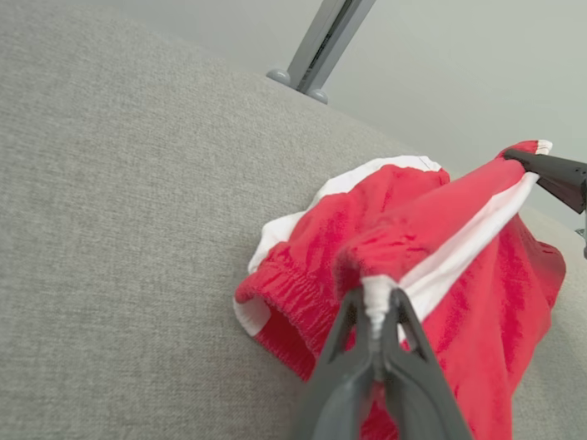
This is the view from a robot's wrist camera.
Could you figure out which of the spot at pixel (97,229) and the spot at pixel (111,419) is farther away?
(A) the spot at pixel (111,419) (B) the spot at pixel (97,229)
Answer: (B)
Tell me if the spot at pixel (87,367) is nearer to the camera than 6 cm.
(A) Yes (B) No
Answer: (B)
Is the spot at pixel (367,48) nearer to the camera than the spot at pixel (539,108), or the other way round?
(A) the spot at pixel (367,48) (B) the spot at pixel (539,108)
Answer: (A)
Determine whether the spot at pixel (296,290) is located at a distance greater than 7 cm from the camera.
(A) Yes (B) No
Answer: (A)
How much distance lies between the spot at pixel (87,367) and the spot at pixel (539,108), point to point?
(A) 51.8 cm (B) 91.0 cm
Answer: (B)
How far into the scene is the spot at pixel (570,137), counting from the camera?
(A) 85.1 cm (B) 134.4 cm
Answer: (A)
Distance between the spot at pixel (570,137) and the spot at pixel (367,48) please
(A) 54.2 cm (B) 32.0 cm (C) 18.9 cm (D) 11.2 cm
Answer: (A)
